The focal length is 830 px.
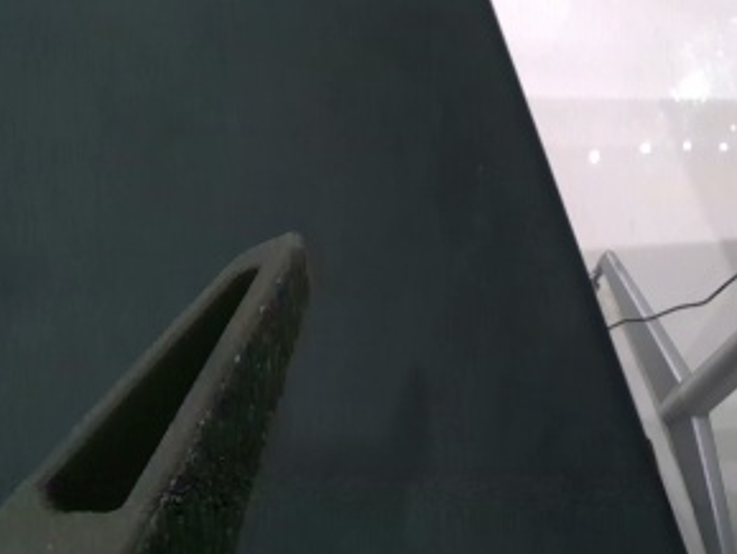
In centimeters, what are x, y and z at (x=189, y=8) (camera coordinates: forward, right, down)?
(62.6, -11.9, -18.7)

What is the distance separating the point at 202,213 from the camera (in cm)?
53.9

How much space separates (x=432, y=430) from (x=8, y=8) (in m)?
0.39

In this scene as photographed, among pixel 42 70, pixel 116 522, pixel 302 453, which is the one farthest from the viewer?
pixel 42 70

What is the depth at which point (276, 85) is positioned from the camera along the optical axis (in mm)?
599

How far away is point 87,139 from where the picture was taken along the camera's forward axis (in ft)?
1.83

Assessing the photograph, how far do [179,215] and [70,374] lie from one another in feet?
0.37

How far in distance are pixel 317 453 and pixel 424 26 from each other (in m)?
0.35

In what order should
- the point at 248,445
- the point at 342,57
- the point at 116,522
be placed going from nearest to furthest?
the point at 116,522 < the point at 248,445 < the point at 342,57

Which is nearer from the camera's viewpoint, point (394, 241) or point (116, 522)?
point (116, 522)

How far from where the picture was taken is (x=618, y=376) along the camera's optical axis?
508 mm

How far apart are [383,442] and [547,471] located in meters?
0.10

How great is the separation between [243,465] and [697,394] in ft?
3.48

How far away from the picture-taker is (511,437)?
0.48 meters

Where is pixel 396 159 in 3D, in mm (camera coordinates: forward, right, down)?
(579, 22, -80)

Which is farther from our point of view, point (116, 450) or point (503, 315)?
point (503, 315)

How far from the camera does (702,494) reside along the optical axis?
3.587 ft

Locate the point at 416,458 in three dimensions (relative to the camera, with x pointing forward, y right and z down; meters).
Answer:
(0.471, 0.029, 0.103)

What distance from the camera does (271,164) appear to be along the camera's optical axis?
564 mm

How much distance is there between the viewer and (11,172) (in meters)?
0.54

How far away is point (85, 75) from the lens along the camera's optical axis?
1.912ft

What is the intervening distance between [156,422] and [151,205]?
0.45 meters
